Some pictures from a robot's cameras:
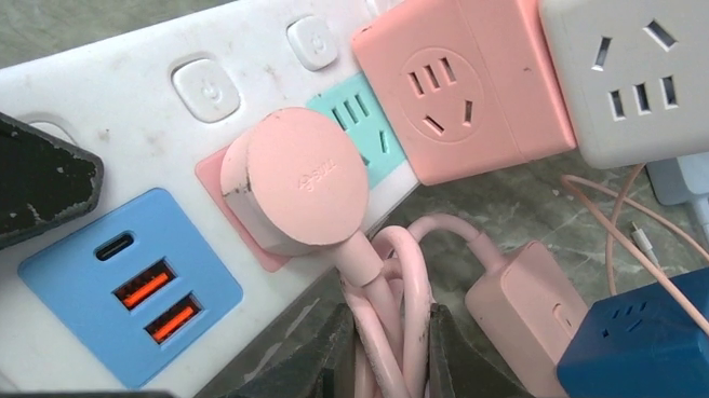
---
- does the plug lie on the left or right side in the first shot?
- right
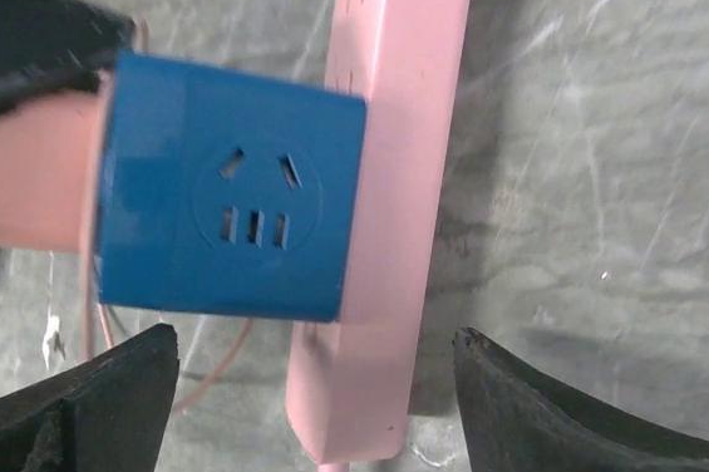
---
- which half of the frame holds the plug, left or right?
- left
